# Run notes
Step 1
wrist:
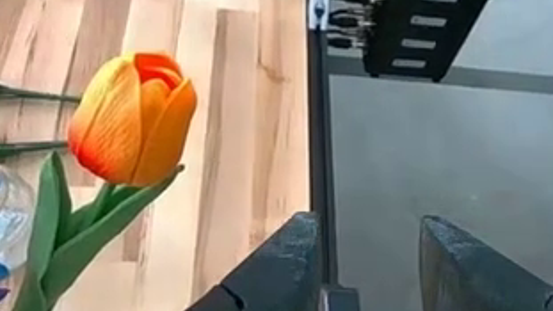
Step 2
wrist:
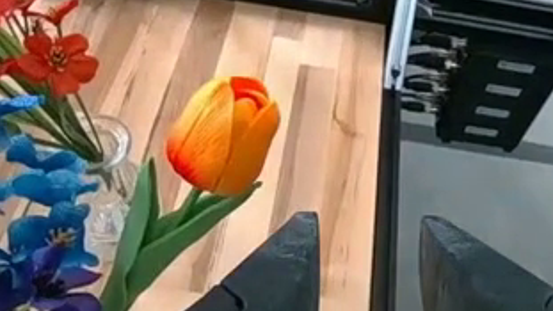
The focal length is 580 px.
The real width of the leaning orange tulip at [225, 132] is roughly 0.032 m.
